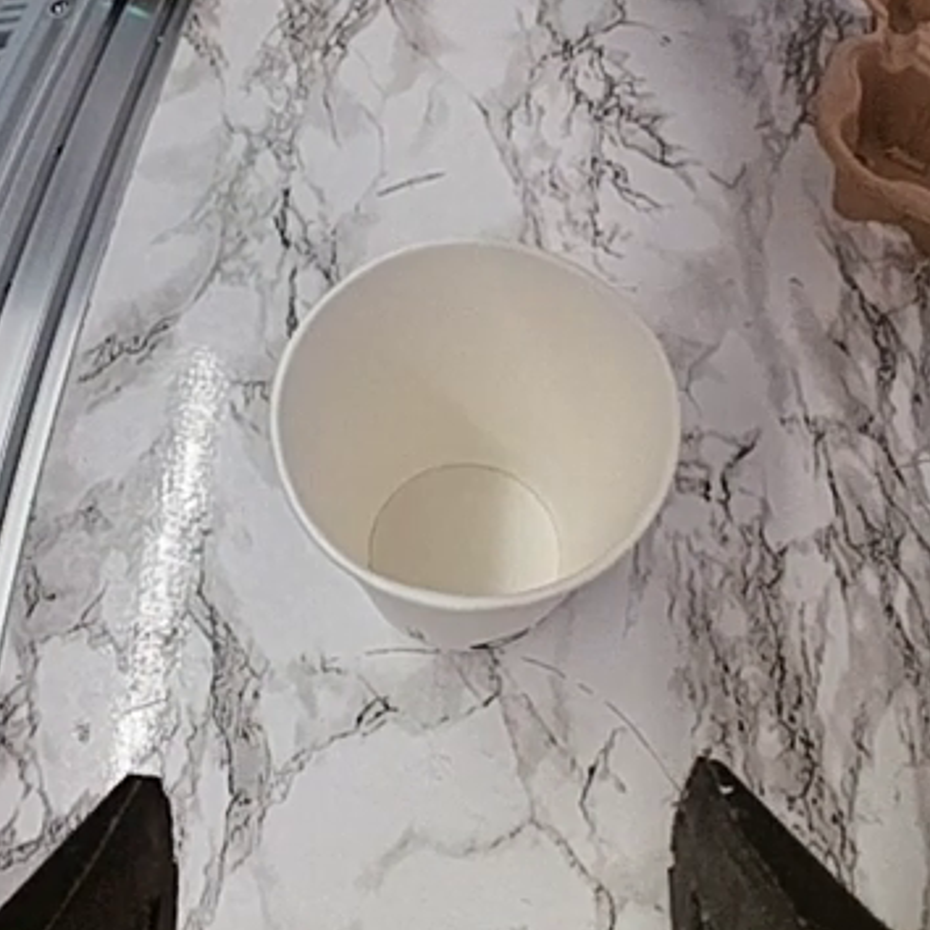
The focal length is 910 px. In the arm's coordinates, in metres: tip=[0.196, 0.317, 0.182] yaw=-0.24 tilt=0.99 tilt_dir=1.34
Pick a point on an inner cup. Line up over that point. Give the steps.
Inner cup: pixel (479, 424)
Spot straight below the gripper: (430, 840)
Offset right in the picture ~ 0.016 m
Offset up in the picture ~ 0.123 m
Picture right, in the arm's axes = (cos(yaw), sin(yaw)) = (cos(-0.24), sin(-0.24)) = (0.971, -0.238)
Picture up, in the arm's axes = (-sin(yaw), cos(yaw)) = (0.238, 0.971)
Move = offset right * picture right + offset up * picture up = 0.016 * (0.971, -0.238) + 0.123 * (0.238, 0.971) = (0.045, 0.116) m
Goal = tip + move = (0.196, 0.317) + (0.045, 0.116) = (0.241, 0.433) m
Distance to move = sqrt(0.045**2 + 0.116**2) = 0.124 m
Lined up to begin with (within 0.02 m)? 0.124 >= 0.02, so no
